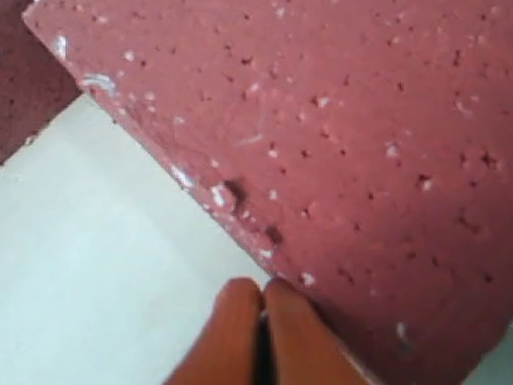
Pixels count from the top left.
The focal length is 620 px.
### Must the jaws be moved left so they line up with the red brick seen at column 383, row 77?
no

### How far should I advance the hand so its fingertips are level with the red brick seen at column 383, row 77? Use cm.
roughly 1.7 centimeters

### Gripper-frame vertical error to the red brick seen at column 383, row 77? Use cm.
up by 4.5 centimeters

